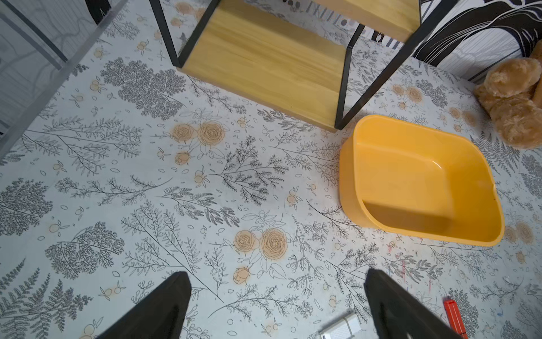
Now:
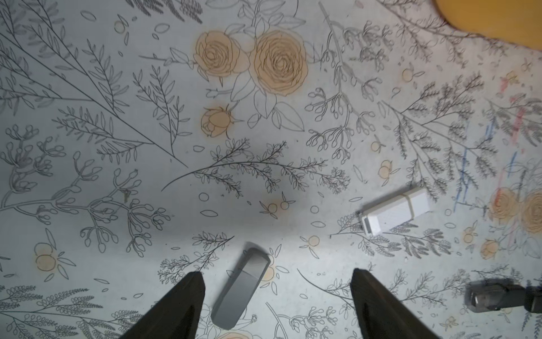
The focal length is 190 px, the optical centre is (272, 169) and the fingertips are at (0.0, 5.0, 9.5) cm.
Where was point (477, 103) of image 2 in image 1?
[377, 259]
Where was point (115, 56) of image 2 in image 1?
[198, 244]
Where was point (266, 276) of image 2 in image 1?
out of view
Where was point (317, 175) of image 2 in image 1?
[293, 306]
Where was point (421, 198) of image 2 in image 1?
[354, 321]
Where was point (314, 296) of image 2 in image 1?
out of view
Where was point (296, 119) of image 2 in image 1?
[282, 272]
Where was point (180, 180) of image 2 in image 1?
[218, 311]
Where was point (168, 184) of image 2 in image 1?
[212, 313]
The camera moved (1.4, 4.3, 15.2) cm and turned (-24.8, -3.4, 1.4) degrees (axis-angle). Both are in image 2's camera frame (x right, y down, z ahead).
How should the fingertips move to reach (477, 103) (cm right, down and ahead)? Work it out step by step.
Match in image 1: (377, 259)
Lens distortion: small
Without the rotation = (377, 259) rotated by (24.8, 3.4, -1.4) degrees = (382, 170)
Parallax in x = 382 - 477 = -95 px
Pixels from centre = 382 - 272 = 110 px
Depth = (focal length * move right - pixels from centre * move ahead) / parallax = (190 * 1.4 - 110 * 15.2) / (-95) = (266 - 1672) / (-95) = -1406 / (-95) = 14.8 cm
Right of the camera ≈ 16.0 cm
Down from the camera ≈ -4.8 cm
From the fingertips = (right, down, depth) - fingertips = (16.0, -4.8, 14.8) - (0.0, 5.0, 9.5) = (16.0, -9.8, 5.3) cm
Between the fingers? no
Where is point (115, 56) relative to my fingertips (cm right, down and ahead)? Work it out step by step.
Match in image 1: (198, 244)
Lens distortion: small, but non-square pixels can throw off triangulation
Estimated depth ≈ 11.2 cm
Right of the camera ≈ -9.3 cm
Down from the camera ≈ -6.2 cm
From the fingertips = (right, down, depth) - fingertips = (-9.3, -6.2, 11.2) - (0.0, 5.0, 9.5) = (-9.3, -11.2, 1.7) cm
Between the fingers? no
